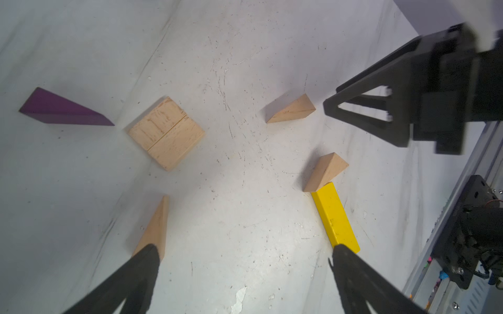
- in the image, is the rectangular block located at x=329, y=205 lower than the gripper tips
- no
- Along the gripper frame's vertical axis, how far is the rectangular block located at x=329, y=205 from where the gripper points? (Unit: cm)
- down by 7.1 centimetres
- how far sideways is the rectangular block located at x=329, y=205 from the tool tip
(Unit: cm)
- right by 10.6 centimetres
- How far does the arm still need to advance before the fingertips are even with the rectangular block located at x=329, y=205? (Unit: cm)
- about 11.5 centimetres
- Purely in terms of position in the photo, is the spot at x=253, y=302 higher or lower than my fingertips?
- lower
